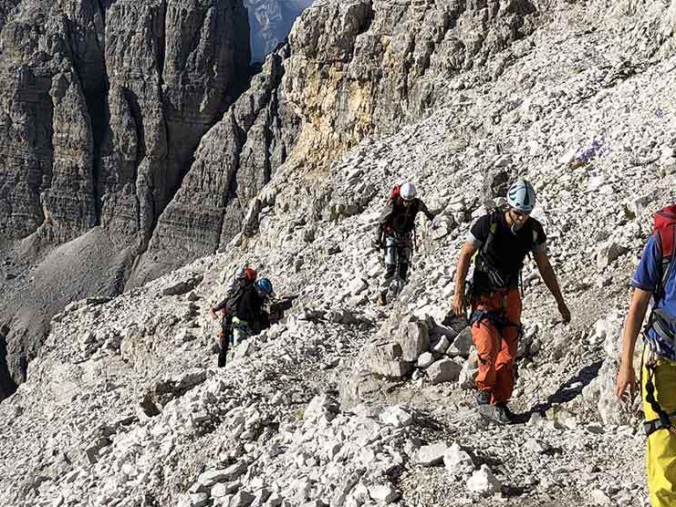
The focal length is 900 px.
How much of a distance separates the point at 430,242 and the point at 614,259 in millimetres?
6262

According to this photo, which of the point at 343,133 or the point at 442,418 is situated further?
the point at 343,133

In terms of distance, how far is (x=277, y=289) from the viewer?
24230mm

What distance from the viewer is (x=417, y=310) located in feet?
46.9

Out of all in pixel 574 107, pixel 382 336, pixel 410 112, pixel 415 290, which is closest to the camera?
pixel 382 336

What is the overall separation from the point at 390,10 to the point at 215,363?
19.7 meters

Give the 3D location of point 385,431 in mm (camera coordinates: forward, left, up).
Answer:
(10268, -532, -1987)

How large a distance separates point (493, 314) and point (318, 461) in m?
2.65

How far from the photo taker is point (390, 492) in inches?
358

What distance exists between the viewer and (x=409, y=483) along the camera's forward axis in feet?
30.7

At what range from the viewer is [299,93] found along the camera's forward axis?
38.4 m

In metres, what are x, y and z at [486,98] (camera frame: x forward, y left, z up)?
(28.80, -4.79, 5.02)

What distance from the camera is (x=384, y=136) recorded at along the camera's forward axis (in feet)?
104

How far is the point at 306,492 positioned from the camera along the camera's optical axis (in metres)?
9.98

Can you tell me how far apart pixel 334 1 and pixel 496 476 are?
102ft

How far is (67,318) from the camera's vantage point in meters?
43.6

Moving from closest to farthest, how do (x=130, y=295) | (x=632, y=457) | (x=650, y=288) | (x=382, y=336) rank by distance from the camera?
(x=650, y=288) < (x=632, y=457) < (x=382, y=336) < (x=130, y=295)

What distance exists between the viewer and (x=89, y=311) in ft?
135

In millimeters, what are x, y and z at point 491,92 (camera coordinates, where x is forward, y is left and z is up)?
(29003, -4977, 5230)

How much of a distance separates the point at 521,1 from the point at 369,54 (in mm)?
6194

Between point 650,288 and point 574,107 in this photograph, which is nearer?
point 650,288

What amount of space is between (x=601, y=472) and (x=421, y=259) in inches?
398

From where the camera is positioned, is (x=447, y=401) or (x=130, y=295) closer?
(x=447, y=401)
